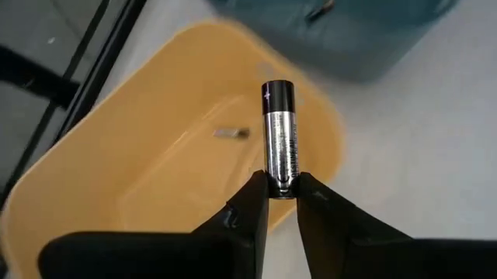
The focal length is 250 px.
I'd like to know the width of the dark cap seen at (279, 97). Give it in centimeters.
About 1.3 centimeters.
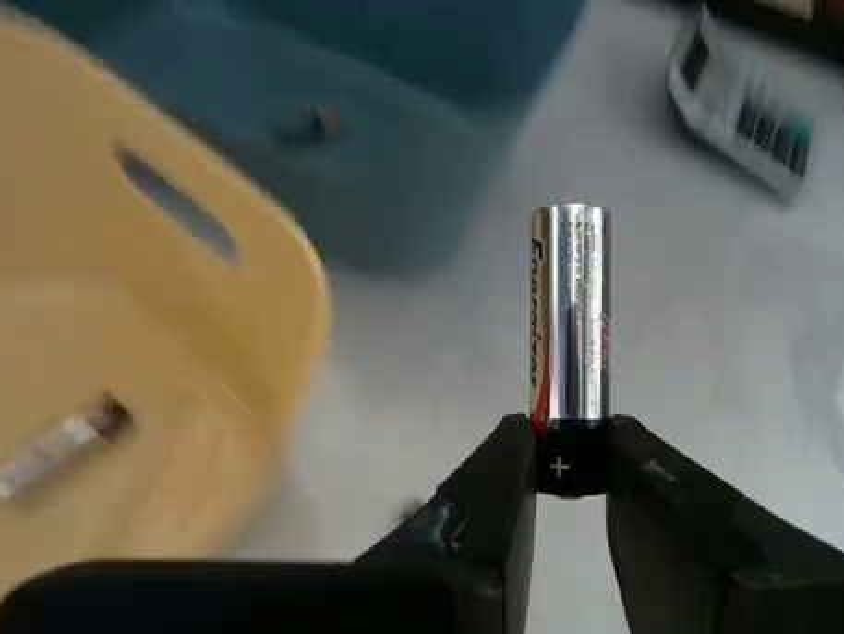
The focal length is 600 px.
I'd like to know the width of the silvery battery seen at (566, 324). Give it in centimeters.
About 1.4 centimeters.
